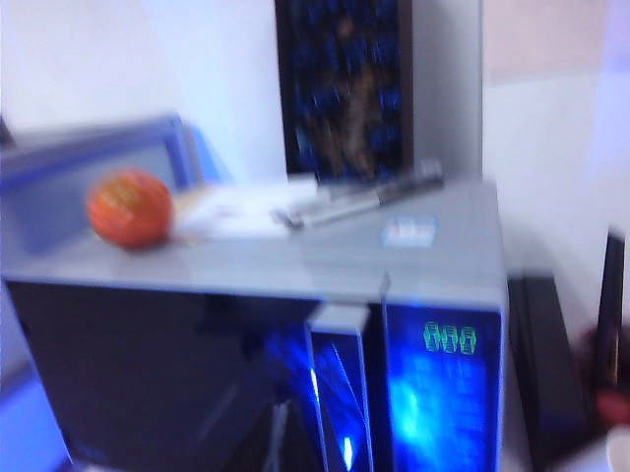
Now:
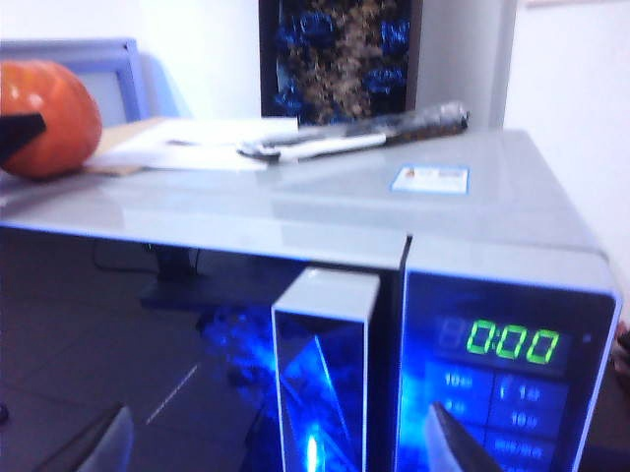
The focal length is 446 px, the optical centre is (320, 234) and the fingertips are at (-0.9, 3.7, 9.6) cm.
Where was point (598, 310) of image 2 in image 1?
[492, 320]
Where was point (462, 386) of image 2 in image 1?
[425, 371]
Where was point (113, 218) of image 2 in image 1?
[194, 277]
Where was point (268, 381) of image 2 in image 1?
[307, 377]
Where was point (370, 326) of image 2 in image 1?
[364, 338]
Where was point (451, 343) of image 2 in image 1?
[416, 345]
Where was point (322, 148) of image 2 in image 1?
[333, 214]
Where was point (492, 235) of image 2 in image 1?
[440, 274]
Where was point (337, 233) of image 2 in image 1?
[342, 278]
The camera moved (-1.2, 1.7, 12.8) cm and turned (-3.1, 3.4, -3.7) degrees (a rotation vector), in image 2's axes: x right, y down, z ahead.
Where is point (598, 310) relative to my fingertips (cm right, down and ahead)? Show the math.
Match in image 1: (492, 320)
Lens distortion: small
With the camera's turn undone = (492, 320) rotated by (3.1, -3.4, 3.7) degrees = (456, 303)
Parallax in x = 456 − 598 = -142 px
Pixels from centre = 456 − 320 = 136 px
Depth = (focal length × move right − pixels from centre × move ahead) ÷ parallax = (446 × (-1.2) − 136 × 12.8) ÷ (-142) = (-535.2 − 1740.8) ÷ (-142) = -2276 ÷ (-142) = 16.0 cm
Right of the camera = (x − centre x) × depth ÷ focal length = (598 − 320) × 16.0 ÷ 446 = 10.0 cm
Down from the camera = (y − centre y) × depth ÷ focal length = (310 − 234) × 16.0 ÷ 446 = 2.7 cm
Offset = (right, down, depth) − fingertips = (10.0, 2.7, 16.0) − (-0.9, 3.7, 9.6) = (10.9, -1.0, 6.4) cm
If I closed now, would that point be between the fingertips? no
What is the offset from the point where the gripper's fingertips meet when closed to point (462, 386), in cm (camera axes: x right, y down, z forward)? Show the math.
Match in image 1: (425, 371)
Lens distortion: small
With the camera's turn undone = (425, 371) rotated by (3.1, -3.4, 3.7) degrees = (388, 349)
Parallax in x = 388 − 462 = -74 px
Pixels from centre = 388 − 320 = 68 px
Depth = (focal length × move right − pixels from centre × move ahead) ÷ parallax = (446 × (-1.2) − 68 × 12.8) ÷ (-74) = (-535.2 − 870.4) ÷ (-74) = -1405.6 ÷ (-74) = 19.0 cm
Right of the camera = (x − centre x) × depth ÷ focal length = (462 − 320) × 19.0 ÷ 446 = 6.0 cm
Down from the camera = (y − centre y) × depth ÷ focal length = (386 − 234) × 19.0 ÷ 446 = 6.5 cm
Offset = (right, down, depth) − fingertips = (6.0, 6.5, 19.0) − (-0.9, 3.7, 9.6) = (6.9, 2.8, 9.4) cm
If I closed now, would that point be between the fingertips? no
